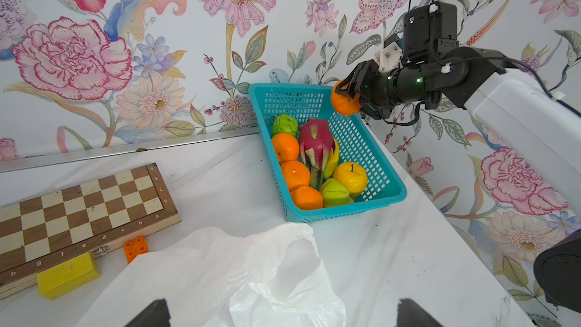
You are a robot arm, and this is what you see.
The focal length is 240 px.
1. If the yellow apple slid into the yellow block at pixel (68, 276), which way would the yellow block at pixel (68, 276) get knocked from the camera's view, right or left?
left
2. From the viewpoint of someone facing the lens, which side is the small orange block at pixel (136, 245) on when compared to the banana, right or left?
right
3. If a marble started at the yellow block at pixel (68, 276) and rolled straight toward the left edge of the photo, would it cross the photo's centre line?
no
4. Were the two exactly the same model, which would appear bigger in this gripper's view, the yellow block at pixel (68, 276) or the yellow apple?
the yellow block
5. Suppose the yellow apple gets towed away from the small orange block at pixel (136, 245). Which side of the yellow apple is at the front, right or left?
right
